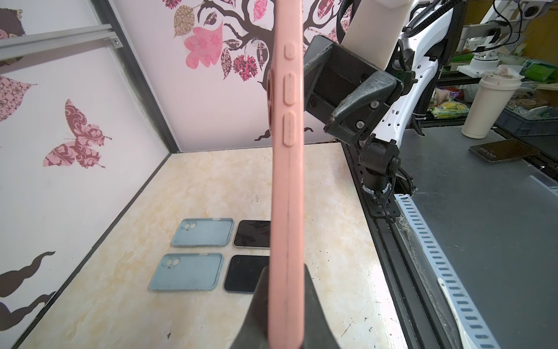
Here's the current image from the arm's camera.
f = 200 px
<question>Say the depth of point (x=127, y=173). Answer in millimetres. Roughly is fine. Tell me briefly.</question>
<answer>Approximately 680 millimeters.</answer>
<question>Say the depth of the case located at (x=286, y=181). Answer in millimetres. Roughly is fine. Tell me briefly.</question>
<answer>Approximately 63 millimeters.</answer>
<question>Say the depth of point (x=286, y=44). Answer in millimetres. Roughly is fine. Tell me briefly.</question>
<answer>Approximately 70 millimeters.</answer>
